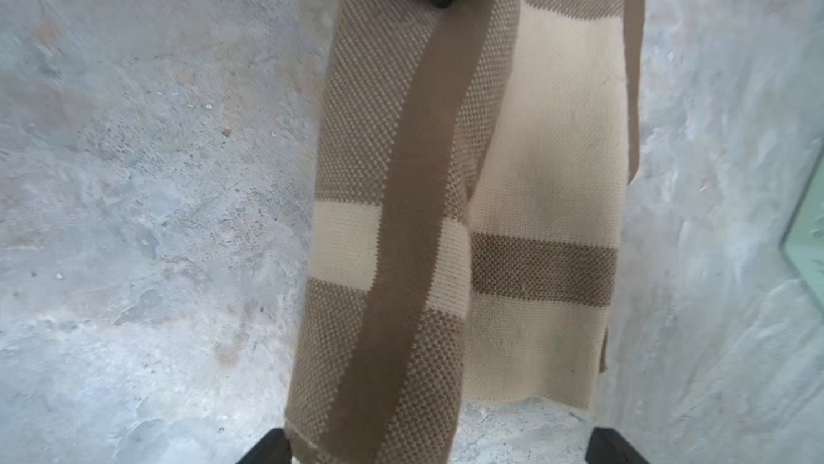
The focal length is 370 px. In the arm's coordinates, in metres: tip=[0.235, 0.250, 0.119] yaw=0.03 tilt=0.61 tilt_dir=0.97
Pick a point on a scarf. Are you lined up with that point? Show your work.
Scarf: pixel (545, 137)
Where the gripper would land, going straight down: (407, 380)
Offset right in the picture ≈ 0.100 m
Offset up in the picture ≈ 0.098 m
Picture right, in the arm's axes = (cos(yaw), sin(yaw)) = (cos(0.03), sin(0.03)) = (1.000, 0.030)
Picture up, in the arm's axes = (-sin(yaw), cos(yaw)) = (-0.030, 1.000)
Move = offset right * picture right + offset up * picture up = 0.100 * (1.000, 0.030) + 0.098 * (-0.030, 1.000) = (0.097, 0.101) m
Target = tip + move = (0.235, 0.250) + (0.097, 0.101) = (0.332, 0.351) m
Length of the move = sqrt(0.097^2 + 0.101^2) = 0.140 m
Lined up (within 0.02 m)? 0.140 >= 0.02, so no
